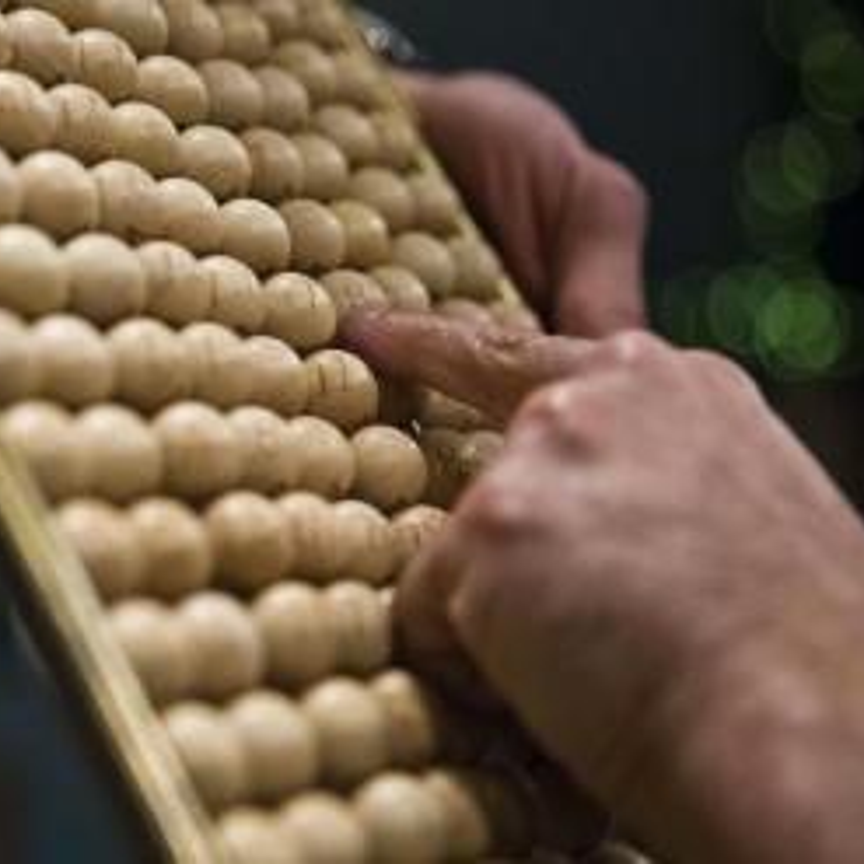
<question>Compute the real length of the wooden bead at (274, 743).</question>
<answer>The span of the wooden bead at (274, 743) along its longest direction is 2.0 cm.</answer>
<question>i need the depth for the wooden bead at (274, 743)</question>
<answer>The range from the camera to the wooden bead at (274, 743) is 65.2 cm.</answer>
